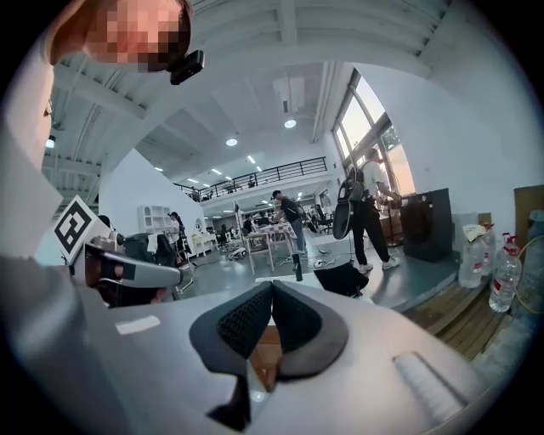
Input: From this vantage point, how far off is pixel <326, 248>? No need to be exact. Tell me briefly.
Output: The depth of pixel <326, 248> is 108 in.
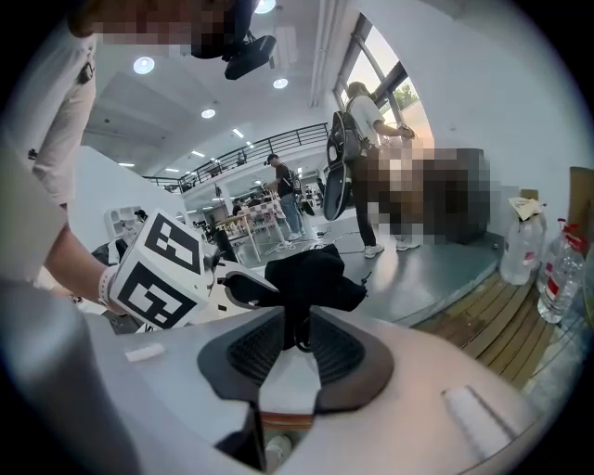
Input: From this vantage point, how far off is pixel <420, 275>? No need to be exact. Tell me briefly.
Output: The depth of pixel <420, 275> is 32 in.
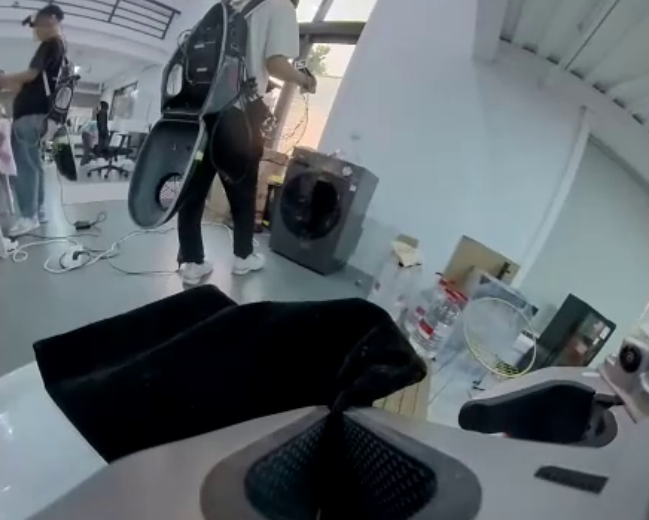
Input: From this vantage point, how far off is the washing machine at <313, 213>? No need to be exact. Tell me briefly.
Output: The depth of the washing machine at <313, 213> is 66 in.
